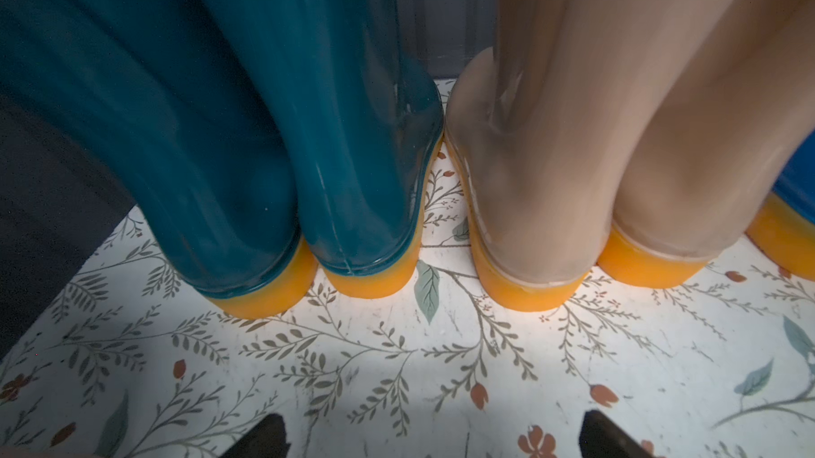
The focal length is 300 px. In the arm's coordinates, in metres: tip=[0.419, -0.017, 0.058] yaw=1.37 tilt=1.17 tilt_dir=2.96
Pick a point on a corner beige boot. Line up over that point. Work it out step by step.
Corner beige boot: pixel (554, 101)
Spot straight below the gripper: (436, 451)
Error right in the picture ≈ 0.038 m
Error up in the picture ≈ 0.061 m
Picture right, in the arm's axes = (cos(yaw), sin(yaw)) = (cos(1.37), sin(1.37)) = (0.199, 0.980)
Picture up, in the arm's axes = (-sin(yaw), cos(yaw)) = (-0.980, 0.199)
Move = error right × picture right + error up × picture up = 0.038 × (0.199, 0.980) + 0.061 × (-0.980, 0.199) = (-0.052, 0.049) m
Goal = tip + move = (0.419, -0.017) + (-0.052, 0.049) = (0.367, 0.032) m
Length of the move = √((-0.052)² + 0.049²) = 0.071 m
Lined up before moving (within 0.02 m)? 0.071 ≥ 0.02, so no
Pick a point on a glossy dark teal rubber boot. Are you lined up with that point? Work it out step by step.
Glossy dark teal rubber boot: pixel (351, 99)
Spot straight below the gripper: (436, 451)
Error right in the picture ≈ -0.022 m
Error up in the picture ≈ 0.071 m
Picture right, in the arm's axes = (cos(yaw), sin(yaw)) = (cos(1.37), sin(1.37)) = (0.199, 0.980)
Picture up, in the arm's axes = (-sin(yaw), cos(yaw)) = (-0.980, 0.199)
Move = error right × picture right + error up × picture up = -0.022 × (0.199, 0.980) + 0.071 × (-0.980, 0.199) = (-0.074, -0.007) m
Goal = tip + move = (0.419, -0.017) + (-0.074, -0.007) = (0.345, -0.024) m
Length of the move = √((-0.074)² + (-0.007)²) = 0.074 m
Lined up (within 0.02 m)? 0.074 ≥ 0.02, so no
